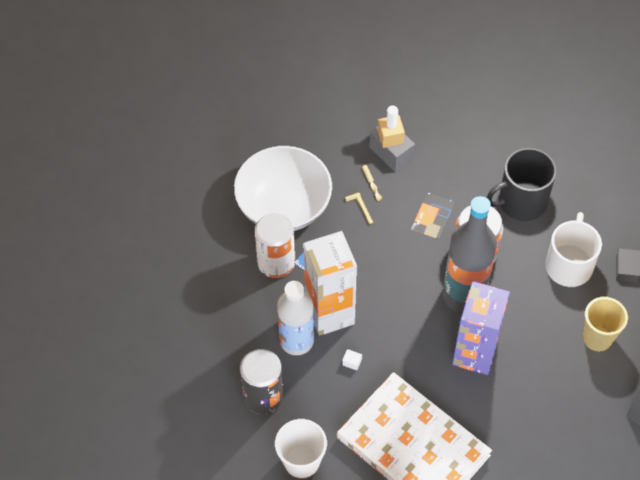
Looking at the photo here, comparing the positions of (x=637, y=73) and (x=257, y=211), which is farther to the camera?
(x=637, y=73)

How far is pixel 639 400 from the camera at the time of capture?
2197mm

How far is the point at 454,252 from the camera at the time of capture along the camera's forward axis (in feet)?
7.275

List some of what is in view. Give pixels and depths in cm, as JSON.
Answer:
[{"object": "card", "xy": [433, 215], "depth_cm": 246.6}, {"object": "mug", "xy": [526, 176], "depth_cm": 249.1}]

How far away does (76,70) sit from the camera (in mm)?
2639

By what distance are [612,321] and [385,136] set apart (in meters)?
0.521

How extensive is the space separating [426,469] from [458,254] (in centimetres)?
35.4

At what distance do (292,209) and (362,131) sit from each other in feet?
0.719

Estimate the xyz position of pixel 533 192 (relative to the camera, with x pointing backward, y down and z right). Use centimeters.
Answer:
(-237.6, -8.4, 37.6)

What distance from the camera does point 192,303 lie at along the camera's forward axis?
7.806 feet

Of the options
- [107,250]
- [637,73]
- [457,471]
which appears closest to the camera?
[457,471]

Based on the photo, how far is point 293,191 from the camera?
2.490 m

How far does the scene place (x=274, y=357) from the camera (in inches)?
86.27

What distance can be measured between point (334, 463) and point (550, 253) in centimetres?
53.0

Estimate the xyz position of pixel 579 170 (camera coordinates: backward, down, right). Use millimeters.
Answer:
(-2515, -129, 483)

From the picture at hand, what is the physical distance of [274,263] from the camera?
2.353 meters

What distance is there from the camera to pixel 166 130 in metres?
2.566

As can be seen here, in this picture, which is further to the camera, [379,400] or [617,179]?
[617,179]
